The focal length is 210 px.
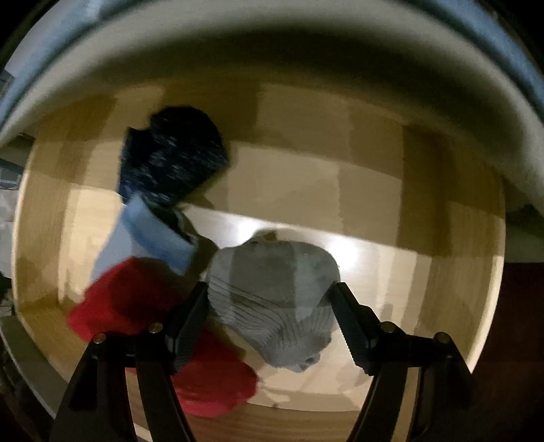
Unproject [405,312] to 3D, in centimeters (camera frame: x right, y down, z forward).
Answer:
(10.9, 6.6, 13.6)

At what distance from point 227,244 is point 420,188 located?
164mm

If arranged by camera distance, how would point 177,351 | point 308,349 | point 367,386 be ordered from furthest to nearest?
point 367,386, point 308,349, point 177,351

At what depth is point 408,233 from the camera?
142 mm

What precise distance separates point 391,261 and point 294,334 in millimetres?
97

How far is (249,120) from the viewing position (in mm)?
155

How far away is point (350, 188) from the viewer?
14.7 cm

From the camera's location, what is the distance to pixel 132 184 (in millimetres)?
121

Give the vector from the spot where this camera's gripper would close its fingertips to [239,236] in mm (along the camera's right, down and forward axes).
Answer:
(-24, -32, 19)

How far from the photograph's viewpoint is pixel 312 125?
15.2 cm

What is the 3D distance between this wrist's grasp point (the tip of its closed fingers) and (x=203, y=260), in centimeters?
5.6

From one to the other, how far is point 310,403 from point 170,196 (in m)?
0.20

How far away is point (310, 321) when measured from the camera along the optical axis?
0.313ft

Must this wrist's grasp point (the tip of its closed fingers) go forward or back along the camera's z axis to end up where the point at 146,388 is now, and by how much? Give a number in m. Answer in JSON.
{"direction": "back", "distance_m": 0.088}

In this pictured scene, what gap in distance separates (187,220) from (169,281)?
0.05 m

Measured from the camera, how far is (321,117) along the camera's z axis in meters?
0.15

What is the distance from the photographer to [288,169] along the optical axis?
15.0cm

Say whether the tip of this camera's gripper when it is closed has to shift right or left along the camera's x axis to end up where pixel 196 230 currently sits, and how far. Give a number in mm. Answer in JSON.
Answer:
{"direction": "left", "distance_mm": 57}

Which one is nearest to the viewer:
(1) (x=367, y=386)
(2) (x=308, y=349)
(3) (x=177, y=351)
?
(3) (x=177, y=351)

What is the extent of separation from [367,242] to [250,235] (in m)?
0.09

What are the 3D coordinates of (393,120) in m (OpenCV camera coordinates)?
(0.112, -0.100, 0.149)

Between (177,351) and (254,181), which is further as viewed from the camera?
(254,181)

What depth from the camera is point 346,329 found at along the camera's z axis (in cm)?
8.3

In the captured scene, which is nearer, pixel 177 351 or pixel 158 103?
pixel 177 351

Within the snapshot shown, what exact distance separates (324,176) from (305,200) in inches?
0.93

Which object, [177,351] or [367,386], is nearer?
[177,351]

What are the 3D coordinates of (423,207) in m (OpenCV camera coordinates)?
(0.127, -0.019, 0.142)
